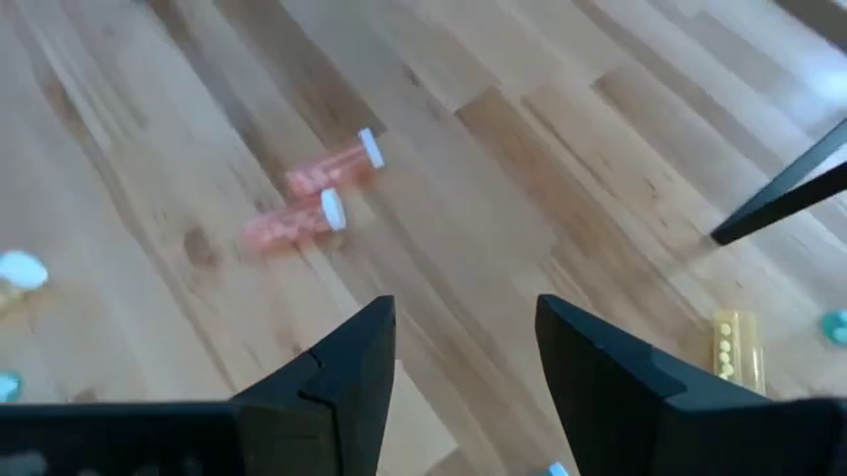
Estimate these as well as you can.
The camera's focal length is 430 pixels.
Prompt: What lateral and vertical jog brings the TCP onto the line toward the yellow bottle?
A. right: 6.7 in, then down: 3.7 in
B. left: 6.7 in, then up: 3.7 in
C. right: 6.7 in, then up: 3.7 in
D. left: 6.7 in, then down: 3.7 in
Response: A. right: 6.7 in, then down: 3.7 in

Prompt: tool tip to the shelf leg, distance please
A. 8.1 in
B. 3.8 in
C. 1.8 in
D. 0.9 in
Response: A. 8.1 in

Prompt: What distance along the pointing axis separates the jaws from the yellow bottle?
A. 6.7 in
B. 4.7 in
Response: B. 4.7 in

